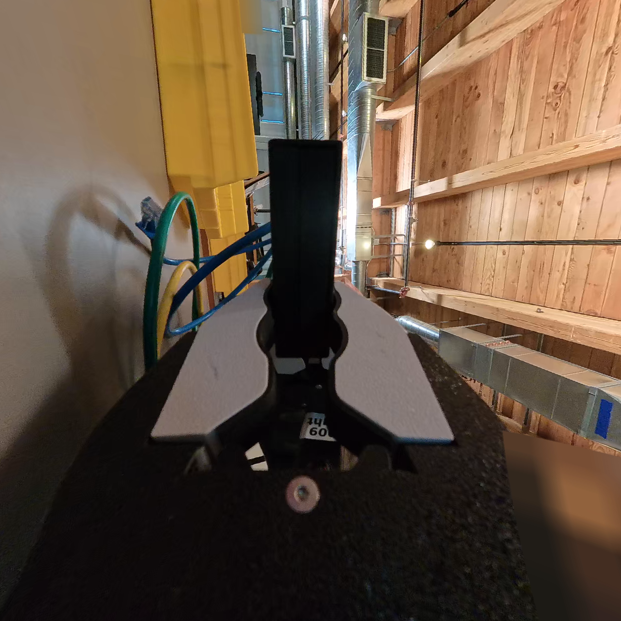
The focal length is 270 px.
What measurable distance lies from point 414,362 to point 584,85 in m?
3.299

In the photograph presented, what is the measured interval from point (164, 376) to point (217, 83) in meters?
0.385

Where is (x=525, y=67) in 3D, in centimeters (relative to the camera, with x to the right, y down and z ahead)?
(188.5, -213.0, 241.8)

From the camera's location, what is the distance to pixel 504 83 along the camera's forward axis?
2607mm

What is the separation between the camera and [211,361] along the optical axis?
8.1cm

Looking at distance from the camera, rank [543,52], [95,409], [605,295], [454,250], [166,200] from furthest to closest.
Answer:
[454,250] → [543,52] → [605,295] → [166,200] → [95,409]

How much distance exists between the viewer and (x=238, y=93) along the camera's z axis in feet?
1.061

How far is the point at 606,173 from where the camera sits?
2014 millimetres

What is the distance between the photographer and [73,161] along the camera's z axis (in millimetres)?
109

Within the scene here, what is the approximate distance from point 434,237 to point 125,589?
4.094 metres

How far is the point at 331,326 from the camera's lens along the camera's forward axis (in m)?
0.116

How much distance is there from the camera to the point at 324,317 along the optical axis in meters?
0.113

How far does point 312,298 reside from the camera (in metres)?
0.109

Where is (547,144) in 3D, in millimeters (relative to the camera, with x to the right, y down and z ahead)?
(1985, -1400, 2330)

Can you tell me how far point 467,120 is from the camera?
302.0 cm

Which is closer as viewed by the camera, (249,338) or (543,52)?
(249,338)

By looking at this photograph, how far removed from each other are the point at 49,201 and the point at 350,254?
163.05 inches

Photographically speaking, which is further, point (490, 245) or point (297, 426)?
point (490, 245)

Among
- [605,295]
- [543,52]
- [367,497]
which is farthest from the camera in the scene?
[543,52]

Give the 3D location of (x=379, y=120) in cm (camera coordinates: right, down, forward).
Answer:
(103.1, -286.0, 409.7)

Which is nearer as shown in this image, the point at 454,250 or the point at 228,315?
the point at 228,315

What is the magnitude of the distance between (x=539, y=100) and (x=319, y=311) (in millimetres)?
3465

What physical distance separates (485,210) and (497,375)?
71.16 inches
